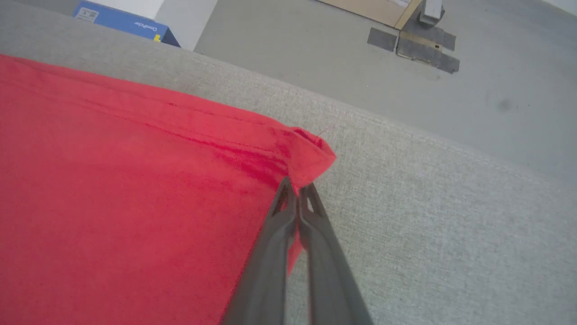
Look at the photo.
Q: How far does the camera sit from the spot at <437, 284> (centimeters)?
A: 14.5 centimeters
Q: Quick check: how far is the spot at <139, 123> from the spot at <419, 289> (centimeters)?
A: 23.1 centimeters
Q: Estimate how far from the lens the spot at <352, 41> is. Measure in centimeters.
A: 67.4 centimeters
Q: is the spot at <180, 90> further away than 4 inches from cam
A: yes
